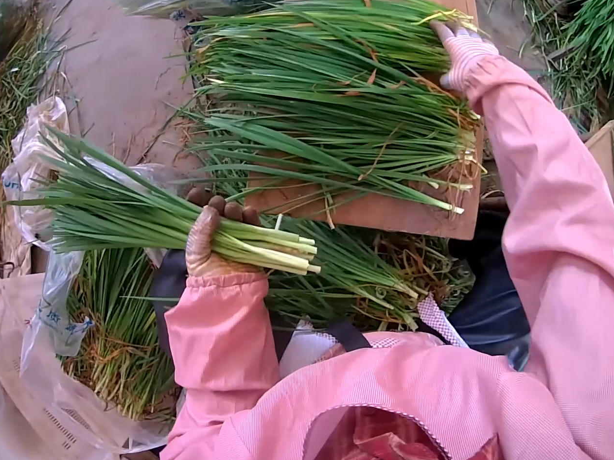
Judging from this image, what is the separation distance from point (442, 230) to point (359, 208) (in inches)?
5.08

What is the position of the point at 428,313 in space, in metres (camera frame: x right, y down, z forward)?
(0.198, 0.137, 0.447)

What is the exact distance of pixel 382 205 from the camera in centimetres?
40.6

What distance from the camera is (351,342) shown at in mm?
377

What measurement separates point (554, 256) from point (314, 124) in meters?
0.34

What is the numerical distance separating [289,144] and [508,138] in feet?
0.91

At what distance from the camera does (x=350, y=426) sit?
0.735ft

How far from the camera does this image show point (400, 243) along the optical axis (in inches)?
21.73

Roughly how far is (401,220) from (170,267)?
32.1cm

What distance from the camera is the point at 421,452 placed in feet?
0.36

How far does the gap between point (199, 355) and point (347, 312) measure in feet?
1.04

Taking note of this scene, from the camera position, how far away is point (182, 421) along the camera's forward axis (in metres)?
0.28

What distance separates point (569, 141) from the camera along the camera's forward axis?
0.19m

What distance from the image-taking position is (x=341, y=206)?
408 millimetres

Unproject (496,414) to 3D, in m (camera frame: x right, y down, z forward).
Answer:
(0.121, 0.121, 0.137)

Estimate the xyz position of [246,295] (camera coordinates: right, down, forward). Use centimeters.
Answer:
(-6.3, 6.7, 30.1)

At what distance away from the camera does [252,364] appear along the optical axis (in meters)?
0.31
